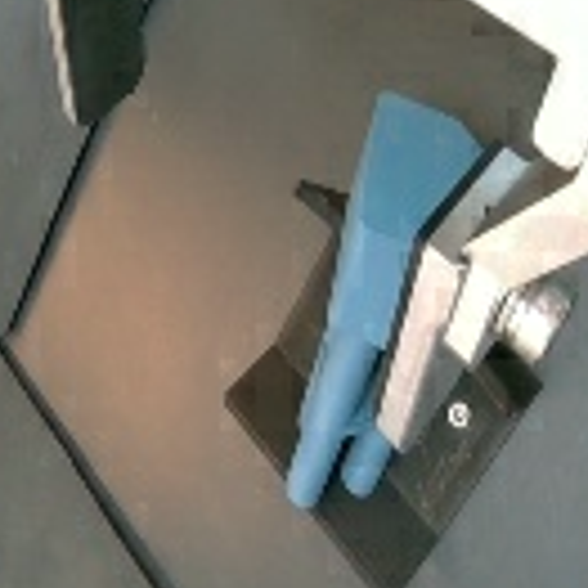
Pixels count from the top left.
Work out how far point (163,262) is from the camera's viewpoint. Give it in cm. 44.4 centimetres.
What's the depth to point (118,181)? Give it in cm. 45.8 centimetres.
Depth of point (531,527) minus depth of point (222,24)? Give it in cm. -7.0 centimetres.
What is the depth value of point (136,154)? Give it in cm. 45.3 centimetres.
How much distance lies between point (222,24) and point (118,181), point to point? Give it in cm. 10.3 centimetres.
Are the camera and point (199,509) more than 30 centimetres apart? Yes.
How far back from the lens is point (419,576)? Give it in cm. 37.7 centimetres.
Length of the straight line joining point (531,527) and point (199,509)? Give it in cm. 19.3 centimetres.
